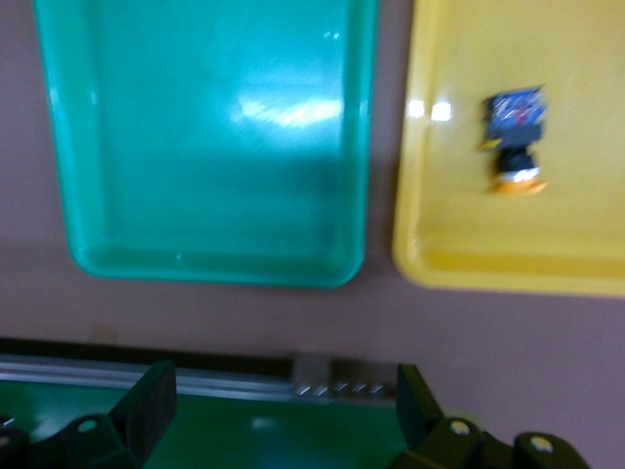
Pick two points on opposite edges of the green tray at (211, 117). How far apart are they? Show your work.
Actual size ≈ 25.0 cm
Opposite edges: (55, 143), (368, 143)
Size in pixels = 368 - 55 = 313 px
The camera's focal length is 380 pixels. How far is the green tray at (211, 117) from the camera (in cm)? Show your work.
Depth = focal length * actual size / size in pixels = 380 * 25.0 / 313 = 30.4 cm
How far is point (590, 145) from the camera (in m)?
0.31
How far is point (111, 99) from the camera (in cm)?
31.2
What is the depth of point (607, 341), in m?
0.35
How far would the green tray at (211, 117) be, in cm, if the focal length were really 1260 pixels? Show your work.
Depth = focal length * actual size / size in pixels = 1260 * 25.0 / 313 = 100.6 cm
